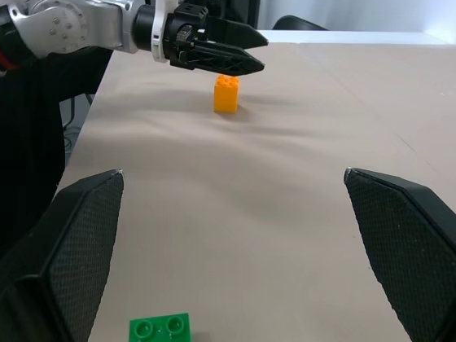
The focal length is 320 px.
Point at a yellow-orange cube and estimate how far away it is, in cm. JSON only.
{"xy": [226, 92], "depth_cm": 39.9}
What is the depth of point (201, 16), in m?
0.327
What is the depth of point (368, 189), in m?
0.088
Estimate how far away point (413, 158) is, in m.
0.344
